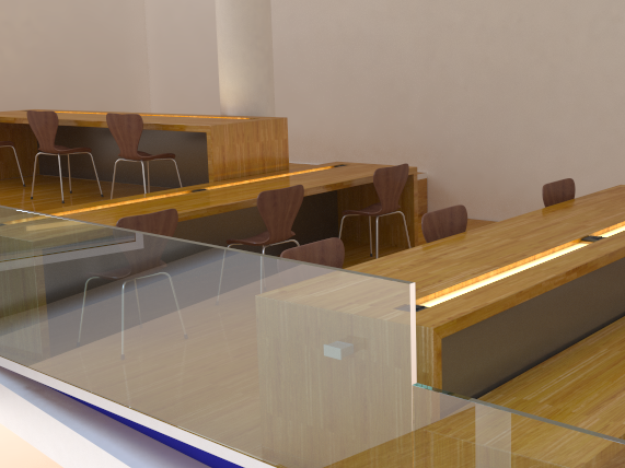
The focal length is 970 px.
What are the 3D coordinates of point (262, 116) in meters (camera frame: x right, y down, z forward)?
(-0.39, -0.91, 7.51)

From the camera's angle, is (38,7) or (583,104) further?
(38,7)

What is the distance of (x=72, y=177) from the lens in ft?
29.1

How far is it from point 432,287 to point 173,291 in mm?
1008

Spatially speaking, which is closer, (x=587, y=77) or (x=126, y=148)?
(x=126, y=148)

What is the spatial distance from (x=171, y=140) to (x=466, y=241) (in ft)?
13.5

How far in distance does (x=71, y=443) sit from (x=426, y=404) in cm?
212

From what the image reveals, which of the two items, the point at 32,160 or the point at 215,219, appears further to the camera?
the point at 32,160

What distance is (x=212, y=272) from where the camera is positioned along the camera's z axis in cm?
359

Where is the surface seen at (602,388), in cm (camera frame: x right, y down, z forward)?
(100, 53, 331)

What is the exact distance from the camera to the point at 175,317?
12.5ft

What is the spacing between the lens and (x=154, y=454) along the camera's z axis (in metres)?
4.23

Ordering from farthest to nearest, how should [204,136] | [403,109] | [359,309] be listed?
[403,109], [204,136], [359,309]

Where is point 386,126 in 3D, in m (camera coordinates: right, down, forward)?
(0.67, -0.97, 8.71)

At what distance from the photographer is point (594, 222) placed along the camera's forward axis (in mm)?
4665

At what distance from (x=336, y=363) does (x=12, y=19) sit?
24.0 ft

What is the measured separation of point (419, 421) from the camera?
2.96 m

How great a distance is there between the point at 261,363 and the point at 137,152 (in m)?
3.62

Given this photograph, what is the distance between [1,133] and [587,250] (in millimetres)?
6317

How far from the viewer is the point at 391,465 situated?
10.1 ft

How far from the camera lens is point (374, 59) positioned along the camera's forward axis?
8.67m

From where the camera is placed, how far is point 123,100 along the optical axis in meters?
10.5

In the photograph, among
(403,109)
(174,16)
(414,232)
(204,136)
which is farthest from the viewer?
(174,16)
